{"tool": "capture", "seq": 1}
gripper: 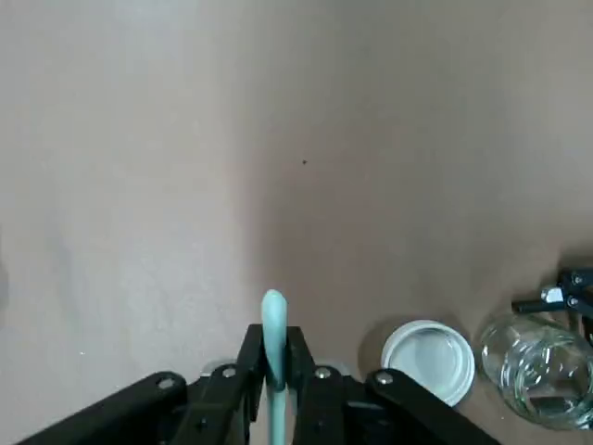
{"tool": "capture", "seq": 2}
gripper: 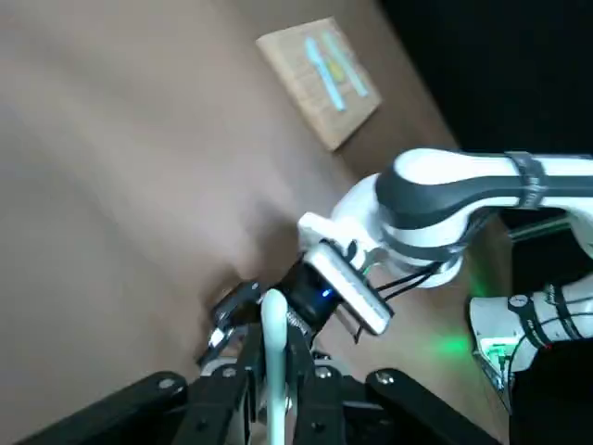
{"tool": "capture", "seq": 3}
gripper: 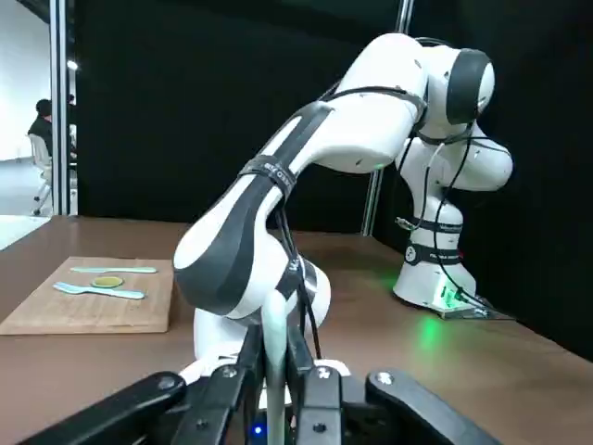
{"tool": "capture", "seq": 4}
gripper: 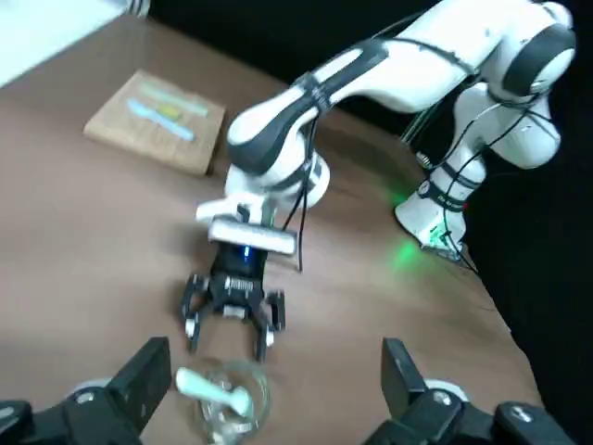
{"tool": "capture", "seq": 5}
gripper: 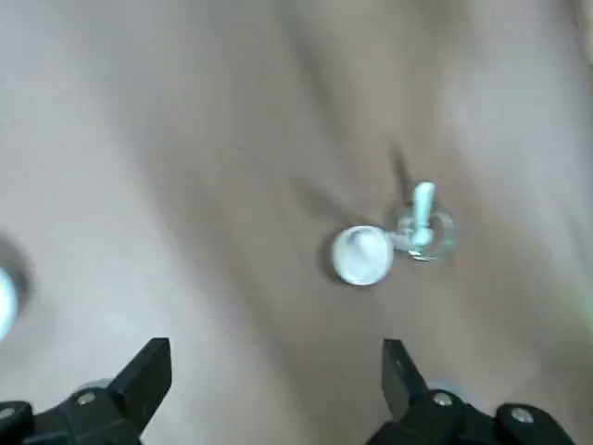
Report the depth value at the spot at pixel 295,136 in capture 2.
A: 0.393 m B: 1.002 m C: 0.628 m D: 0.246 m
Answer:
C
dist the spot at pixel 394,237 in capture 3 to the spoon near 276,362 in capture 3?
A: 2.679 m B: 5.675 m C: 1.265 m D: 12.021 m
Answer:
C
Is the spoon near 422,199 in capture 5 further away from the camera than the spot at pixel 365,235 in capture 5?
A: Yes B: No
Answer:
B
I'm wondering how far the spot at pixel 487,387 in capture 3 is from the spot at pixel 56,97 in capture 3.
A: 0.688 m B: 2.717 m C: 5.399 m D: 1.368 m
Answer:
D
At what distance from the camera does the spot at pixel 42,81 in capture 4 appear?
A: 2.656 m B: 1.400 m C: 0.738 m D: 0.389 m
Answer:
C
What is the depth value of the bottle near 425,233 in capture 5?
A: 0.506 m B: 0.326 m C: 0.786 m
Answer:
A
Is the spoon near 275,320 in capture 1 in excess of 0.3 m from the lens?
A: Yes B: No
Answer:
B
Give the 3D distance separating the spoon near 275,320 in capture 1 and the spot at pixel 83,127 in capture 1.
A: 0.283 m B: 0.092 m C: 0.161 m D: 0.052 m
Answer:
A
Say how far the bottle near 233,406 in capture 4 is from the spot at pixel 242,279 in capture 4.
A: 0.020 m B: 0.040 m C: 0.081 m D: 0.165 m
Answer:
D
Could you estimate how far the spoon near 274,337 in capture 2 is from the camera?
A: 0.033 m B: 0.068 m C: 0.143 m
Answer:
C
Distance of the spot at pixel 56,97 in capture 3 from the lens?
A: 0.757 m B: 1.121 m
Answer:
B
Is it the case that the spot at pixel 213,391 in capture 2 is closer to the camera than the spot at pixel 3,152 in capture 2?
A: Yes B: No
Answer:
A
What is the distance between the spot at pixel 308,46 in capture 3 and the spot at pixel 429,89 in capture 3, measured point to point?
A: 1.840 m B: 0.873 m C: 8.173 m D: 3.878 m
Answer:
B
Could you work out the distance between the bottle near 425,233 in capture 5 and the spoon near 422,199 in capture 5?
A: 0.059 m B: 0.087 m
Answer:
B
